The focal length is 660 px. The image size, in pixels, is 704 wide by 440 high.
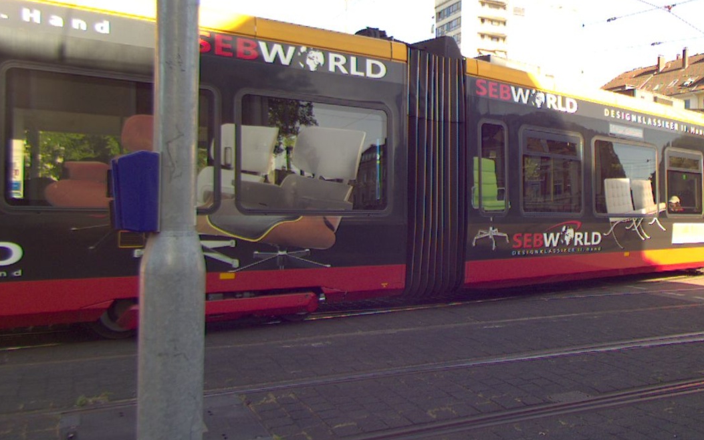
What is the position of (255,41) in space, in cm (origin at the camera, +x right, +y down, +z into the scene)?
(-100, -182, 719)

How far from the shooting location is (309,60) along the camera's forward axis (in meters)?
7.50

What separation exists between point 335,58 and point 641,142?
647cm

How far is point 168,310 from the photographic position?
6.83 m

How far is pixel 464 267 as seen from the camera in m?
8.74

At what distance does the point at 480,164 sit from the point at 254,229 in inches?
128

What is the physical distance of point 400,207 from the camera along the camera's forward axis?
8016mm

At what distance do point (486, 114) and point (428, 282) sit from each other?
2271mm

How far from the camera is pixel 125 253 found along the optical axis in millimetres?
6641

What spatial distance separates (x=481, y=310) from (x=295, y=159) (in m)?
2.90

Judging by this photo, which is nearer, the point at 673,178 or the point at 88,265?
the point at 88,265

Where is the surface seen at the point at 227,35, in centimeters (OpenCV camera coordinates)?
(-126, -185, 710)

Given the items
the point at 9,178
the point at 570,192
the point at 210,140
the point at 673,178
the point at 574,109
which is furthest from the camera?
the point at 673,178

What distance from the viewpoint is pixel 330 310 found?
8.32 meters

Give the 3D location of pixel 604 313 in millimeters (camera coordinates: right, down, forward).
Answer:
(3078, 1117, 7714)

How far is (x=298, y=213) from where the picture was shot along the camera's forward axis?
7439 mm

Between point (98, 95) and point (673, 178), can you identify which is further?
point (673, 178)

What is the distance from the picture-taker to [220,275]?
23.3 feet

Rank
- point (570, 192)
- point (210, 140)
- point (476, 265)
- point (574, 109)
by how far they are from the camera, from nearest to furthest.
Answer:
point (210, 140), point (476, 265), point (574, 109), point (570, 192)

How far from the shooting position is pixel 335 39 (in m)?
7.65

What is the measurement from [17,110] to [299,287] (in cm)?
316

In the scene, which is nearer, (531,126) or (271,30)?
(271,30)

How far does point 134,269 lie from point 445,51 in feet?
16.5
